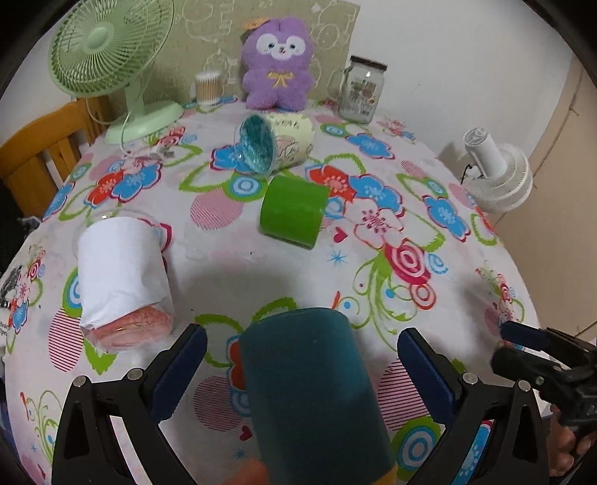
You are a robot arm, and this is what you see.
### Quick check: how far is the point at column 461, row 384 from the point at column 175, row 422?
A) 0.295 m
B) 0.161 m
B)

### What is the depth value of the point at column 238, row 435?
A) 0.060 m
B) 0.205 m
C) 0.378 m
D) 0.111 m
D)

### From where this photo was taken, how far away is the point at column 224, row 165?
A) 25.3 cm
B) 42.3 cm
A)

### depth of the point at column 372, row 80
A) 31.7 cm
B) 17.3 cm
A)

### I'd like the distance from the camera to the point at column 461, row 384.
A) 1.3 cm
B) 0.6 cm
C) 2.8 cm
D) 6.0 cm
D)

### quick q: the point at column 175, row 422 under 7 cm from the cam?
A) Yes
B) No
B)

